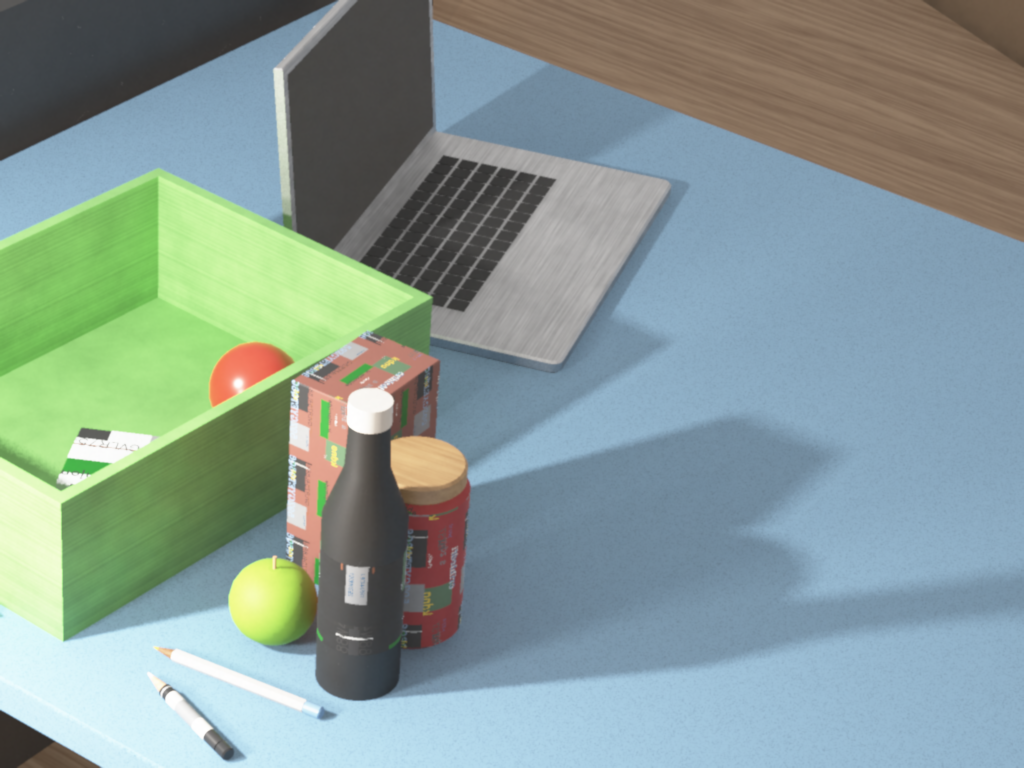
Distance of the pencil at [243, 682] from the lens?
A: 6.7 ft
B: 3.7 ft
A

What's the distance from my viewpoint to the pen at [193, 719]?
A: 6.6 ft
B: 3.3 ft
A

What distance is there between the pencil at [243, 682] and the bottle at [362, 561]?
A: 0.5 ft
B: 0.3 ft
A

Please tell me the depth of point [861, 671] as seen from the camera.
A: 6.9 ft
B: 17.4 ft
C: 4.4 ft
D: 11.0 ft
A

